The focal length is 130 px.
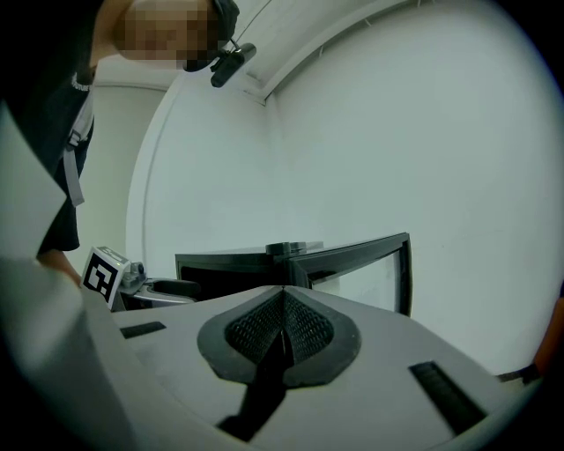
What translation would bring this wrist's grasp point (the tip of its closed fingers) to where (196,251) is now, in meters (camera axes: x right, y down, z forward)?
(-0.486, 0.105, 0.565)

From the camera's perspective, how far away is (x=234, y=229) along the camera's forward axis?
85.8 centimetres

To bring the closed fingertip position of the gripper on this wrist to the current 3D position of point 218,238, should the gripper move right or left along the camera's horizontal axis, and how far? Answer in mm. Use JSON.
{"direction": "left", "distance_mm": 389}

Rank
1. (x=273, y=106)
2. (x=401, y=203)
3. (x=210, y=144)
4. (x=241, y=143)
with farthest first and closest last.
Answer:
(x=273, y=106), (x=241, y=143), (x=210, y=144), (x=401, y=203)

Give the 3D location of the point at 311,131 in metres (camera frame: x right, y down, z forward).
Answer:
(0.237, -0.759, 0.954)

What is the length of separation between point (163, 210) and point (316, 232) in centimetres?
96.6

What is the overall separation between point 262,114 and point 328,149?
950 mm

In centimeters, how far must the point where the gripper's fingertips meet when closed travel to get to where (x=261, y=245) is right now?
89.0

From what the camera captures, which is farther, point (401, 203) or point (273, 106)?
point (273, 106)

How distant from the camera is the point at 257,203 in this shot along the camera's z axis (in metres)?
1.020

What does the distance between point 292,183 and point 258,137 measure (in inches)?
23.08

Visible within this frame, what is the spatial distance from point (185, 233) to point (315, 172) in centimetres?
95.0

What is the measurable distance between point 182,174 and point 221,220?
0.378 metres

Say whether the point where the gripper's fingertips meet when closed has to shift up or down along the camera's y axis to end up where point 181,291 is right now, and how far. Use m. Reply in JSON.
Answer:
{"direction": "down", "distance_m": 0.077}

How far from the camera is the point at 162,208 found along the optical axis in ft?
1.900

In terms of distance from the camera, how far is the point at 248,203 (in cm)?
96.2

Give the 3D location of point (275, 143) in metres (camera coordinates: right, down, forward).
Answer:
(-0.073, -0.804, 1.205)

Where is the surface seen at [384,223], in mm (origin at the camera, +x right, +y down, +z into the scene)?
(553, -2, 618)

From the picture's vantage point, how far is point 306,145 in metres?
0.991

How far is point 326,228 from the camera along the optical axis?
0.874 metres

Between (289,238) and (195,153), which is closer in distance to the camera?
(195,153)

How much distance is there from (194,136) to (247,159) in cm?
44.3

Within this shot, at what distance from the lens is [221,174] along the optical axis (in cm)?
85.0

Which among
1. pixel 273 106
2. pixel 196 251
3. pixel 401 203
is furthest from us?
pixel 273 106

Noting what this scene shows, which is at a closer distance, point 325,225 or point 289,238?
point 325,225

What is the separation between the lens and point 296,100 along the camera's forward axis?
105.7 centimetres

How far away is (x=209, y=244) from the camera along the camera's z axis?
73.1 centimetres
